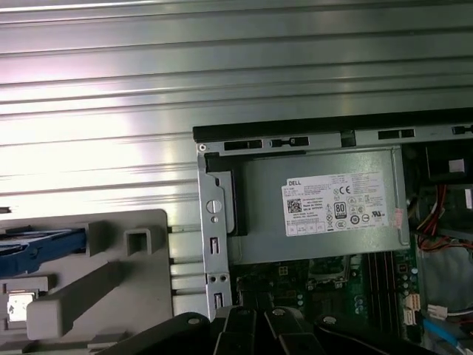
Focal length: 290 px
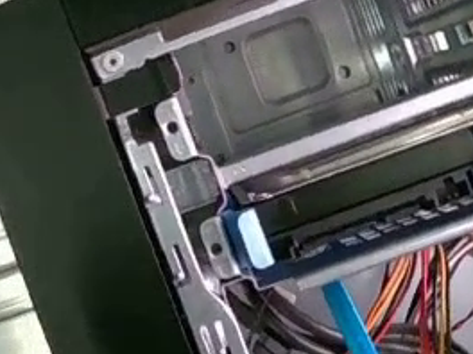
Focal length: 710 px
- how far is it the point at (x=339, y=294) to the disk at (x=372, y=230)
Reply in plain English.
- The real-world distance between the point at (x=339, y=294) and the disk at (x=372, y=230) is approximately 4.7 cm.
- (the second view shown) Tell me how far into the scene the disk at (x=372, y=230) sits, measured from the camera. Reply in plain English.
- The scene depth at the disk at (x=372, y=230) is 21.4 cm.
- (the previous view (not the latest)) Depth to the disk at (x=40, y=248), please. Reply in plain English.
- The disk at (x=40, y=248) appears at a camera distance of 25.0 cm.
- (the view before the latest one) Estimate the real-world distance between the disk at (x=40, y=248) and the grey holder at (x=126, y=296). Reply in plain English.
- The disk at (x=40, y=248) and the grey holder at (x=126, y=296) sit about 14.5 cm from each other.
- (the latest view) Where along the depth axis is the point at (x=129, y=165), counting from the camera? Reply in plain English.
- By my estimate, the point at (x=129, y=165) is 18.7 cm from the camera.
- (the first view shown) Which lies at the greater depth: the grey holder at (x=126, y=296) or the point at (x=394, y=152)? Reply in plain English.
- Seen from the camera, of the grey holder at (x=126, y=296) and the point at (x=394, y=152) the further one is the grey holder at (x=126, y=296).
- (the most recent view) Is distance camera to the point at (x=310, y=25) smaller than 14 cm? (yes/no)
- No
